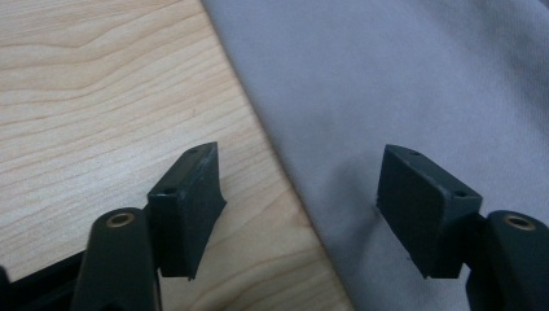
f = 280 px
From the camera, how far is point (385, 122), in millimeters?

126 mm.

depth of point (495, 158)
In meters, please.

0.123 m.

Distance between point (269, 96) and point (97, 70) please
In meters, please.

0.079 m.

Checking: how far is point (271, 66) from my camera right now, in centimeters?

13.5 cm.

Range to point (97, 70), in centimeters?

12.6 cm.

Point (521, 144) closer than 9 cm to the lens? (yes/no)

No.

